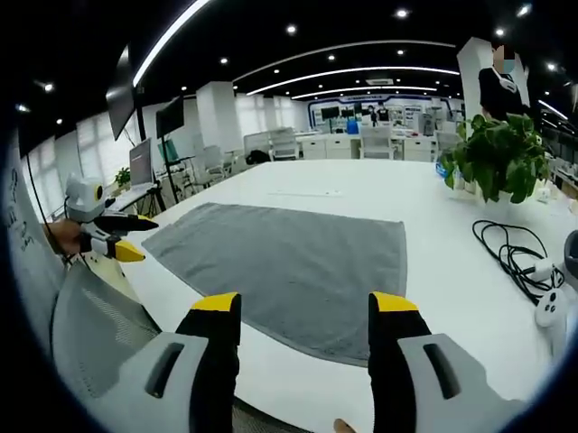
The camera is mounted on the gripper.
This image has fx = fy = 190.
With pixel (406,154) set to zero depth, pixel (226,88) sits at 162.9 centimetres.
As for pixel (148,244) and pixel (289,282), the farther away is pixel (148,244).
Pixel (205,129) appears at a camera distance of 401.6 centimetres.
Pixel (169,327) has a depth from the camera of 21.3 centimetres.
The distance separating pixel (406,154) and pixel (226,88) is roughly 445.0 centimetres.
The z-distance from the camera to pixel (433,283) is 23.7 centimetres.
The distance from pixel (148,244) to pixel (289,282) is 49.4 centimetres.
